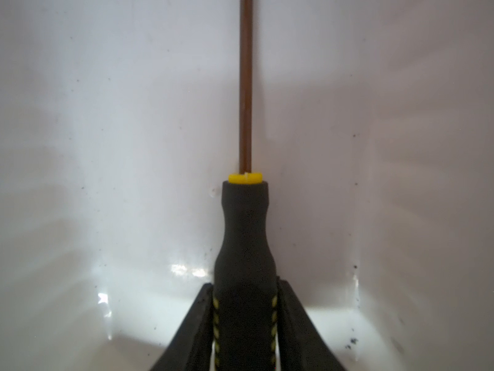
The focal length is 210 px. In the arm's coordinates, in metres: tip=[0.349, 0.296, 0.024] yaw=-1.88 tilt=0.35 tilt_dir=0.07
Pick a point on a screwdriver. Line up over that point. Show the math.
Screwdriver: pixel (244, 289)
Going straight down, the gripper lands at: (240, 299)
Gap right in the image ≈ 0.003 m
Gap up in the image ≈ 0.016 m
Image right, in the arm's axes = (cos(yaw), sin(yaw)) = (cos(-1.88), sin(-1.88)) = (-0.304, -0.953)
Image up, in the arm's axes = (-sin(yaw), cos(yaw)) = (0.953, -0.304)
Move = gap right × image right + gap up × image up = 0.003 × (-0.304, -0.953) + 0.016 × (0.953, -0.304) = (0.014, -0.008) m
New position = tip + move = (0.349, 0.296) + (0.014, -0.008) = (0.363, 0.288) m
Distance to move = √(0.014² + (-0.008)²) = 0.016 m
Lined up before moving (within 0.02 m)? 0.016 < 0.02, so yes
